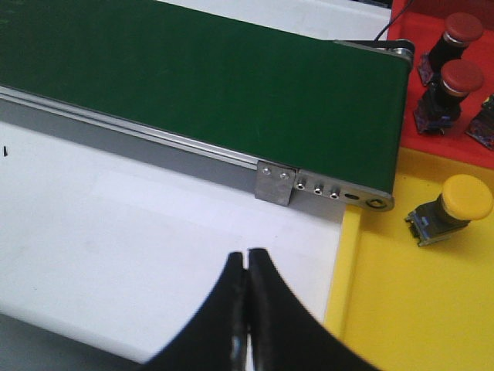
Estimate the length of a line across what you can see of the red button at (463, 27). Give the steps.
Real size ≈ 3.6 cm
Endpoints: (445, 27), (482, 27)
Size in the image = 482 - 445 = 37 px
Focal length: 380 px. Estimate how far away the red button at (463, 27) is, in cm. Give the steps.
Depth = focal length * real size / size in the image = 380 * 3.6 / 37 = 37.0 cm
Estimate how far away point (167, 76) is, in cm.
35.3
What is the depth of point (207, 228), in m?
0.359
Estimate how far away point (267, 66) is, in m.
0.361
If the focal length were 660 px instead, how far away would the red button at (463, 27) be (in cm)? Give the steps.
Depth = focal length * real size / size in the image = 660 * 3.6 / 37 = 64.2 cm
